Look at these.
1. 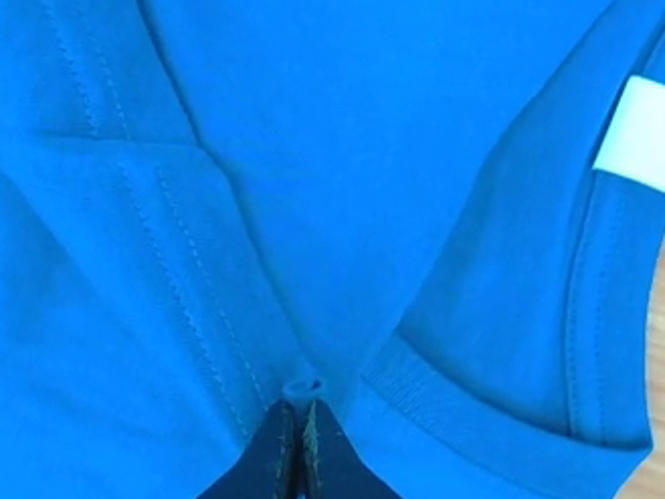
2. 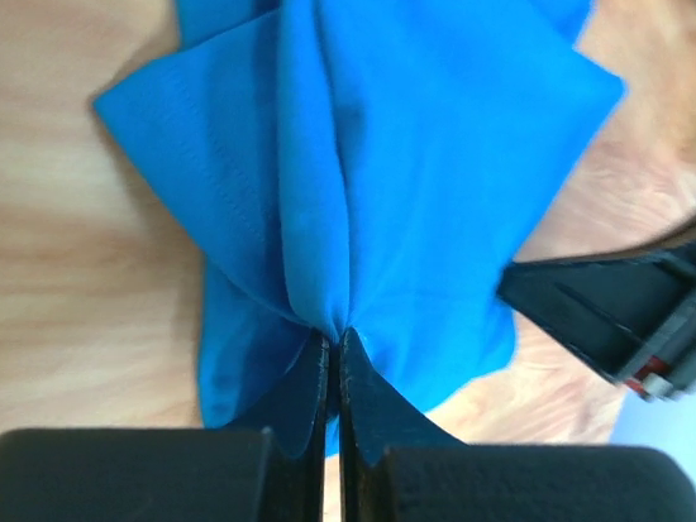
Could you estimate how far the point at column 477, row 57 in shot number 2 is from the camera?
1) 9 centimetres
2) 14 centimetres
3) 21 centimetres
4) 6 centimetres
3

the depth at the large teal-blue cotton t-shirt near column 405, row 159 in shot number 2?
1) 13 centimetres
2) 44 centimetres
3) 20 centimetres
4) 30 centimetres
3

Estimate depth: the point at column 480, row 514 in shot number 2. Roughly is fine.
3 centimetres

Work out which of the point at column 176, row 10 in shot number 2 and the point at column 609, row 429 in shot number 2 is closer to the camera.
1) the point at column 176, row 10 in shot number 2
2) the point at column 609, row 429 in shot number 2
1

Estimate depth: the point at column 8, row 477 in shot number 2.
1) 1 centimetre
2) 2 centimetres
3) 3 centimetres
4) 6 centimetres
3

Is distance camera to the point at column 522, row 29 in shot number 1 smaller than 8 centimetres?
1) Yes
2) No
2

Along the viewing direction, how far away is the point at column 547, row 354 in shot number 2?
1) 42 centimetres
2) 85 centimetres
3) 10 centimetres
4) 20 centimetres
1

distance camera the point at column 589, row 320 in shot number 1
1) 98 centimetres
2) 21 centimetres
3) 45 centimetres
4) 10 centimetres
2

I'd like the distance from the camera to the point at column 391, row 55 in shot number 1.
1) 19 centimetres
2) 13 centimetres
1

